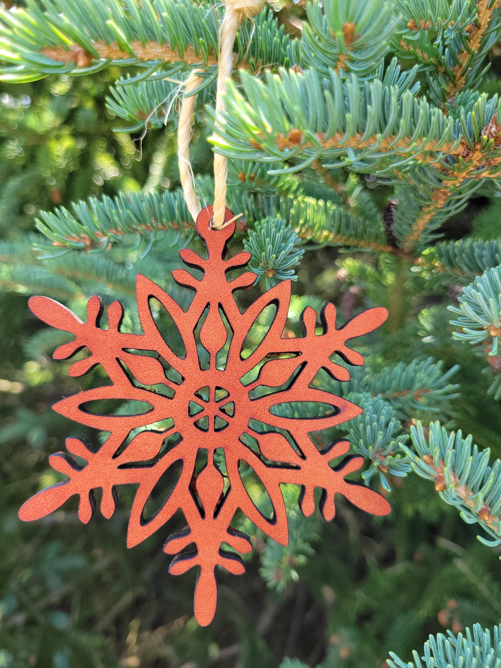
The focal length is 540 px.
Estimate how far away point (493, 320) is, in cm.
12.3
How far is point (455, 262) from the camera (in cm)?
17.0
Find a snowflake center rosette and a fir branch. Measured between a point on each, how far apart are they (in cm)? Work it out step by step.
Snowflake center rosette: at (206, 413), depth ≈ 14.8 cm
Fir branch: at (332, 121), depth ≈ 10.4 cm
Offset across the image ≈ 6.9 cm
Depth offset = 14.8 - 10.4 = 4.4 cm
Distance = √(offset across the image² + depth offset²) = √(6.9² + 4.4²) = 8.2 cm
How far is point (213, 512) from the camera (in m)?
0.14
